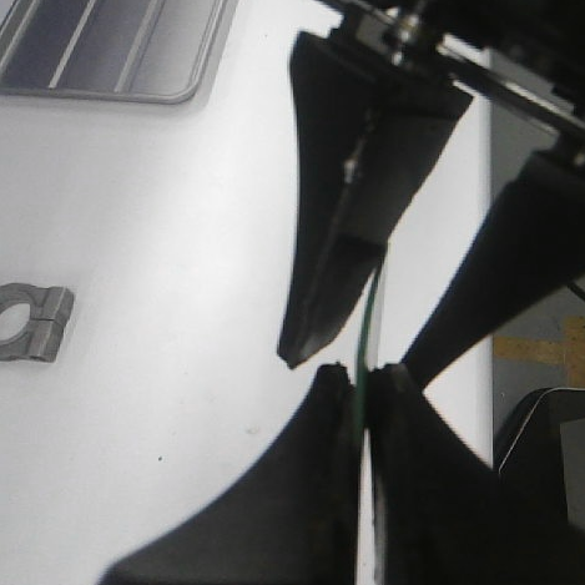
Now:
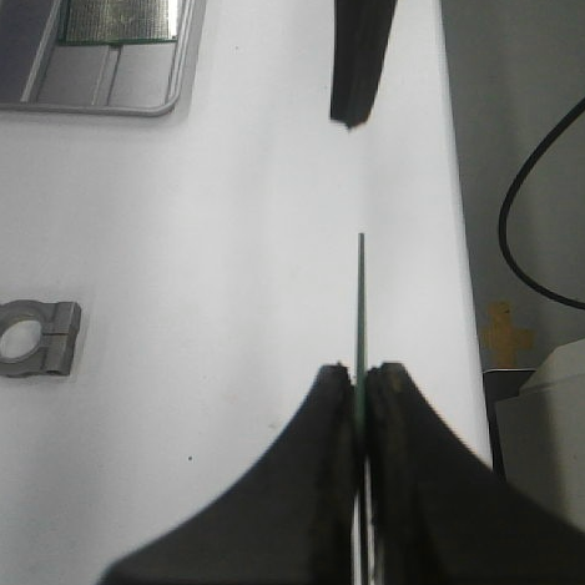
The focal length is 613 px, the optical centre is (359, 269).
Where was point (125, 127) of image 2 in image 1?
[142, 114]
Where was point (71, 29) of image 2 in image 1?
[106, 18]
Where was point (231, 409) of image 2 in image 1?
[208, 409]
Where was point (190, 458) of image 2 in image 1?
[160, 458]
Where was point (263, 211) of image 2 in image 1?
[269, 202]
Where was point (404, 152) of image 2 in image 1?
hidden
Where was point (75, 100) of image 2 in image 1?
[98, 87]
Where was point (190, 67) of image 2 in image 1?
[214, 54]
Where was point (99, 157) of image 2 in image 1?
[113, 144]
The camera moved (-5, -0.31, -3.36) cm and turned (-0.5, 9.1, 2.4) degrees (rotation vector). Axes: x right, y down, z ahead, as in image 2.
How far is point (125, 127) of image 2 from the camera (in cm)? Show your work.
In image 1: (142, 114)
Lens distortion: small
With the camera's turn undone = (142, 114) rotated by (0.5, -9.1, -2.4) degrees = (17, 109)
Disparity in x = 17 - 125 = -108 px
Pixels from centre = 17 - 359 = -342 px
Depth = (focal length * move right - pixels from centre * move ahead) / disparity = (613 * (-5) - (-342) * (-3.36)) / (-108) = (-3065 - 1149.12) / (-108) = -4214.12 / (-108) = 39.0 cm
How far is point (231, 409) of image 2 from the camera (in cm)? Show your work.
In image 1: (208, 409)
Lens distortion: small
With the camera's turn undone = (208, 409) rotated by (0.5, -9.1, -2.4) degrees = (106, 419)
Disparity in x = 106 - 231 = -125 px
Pixels from centre = 106 - 359 = -253 px
Depth = (focal length * move right - pixels from centre * move ahead) / disparity = (613 * (-5) - (-253) * (-3.36)) / (-125) = (-3065 - 850.08) / (-125) = -3915.08 / (-125) = 31.3 cm
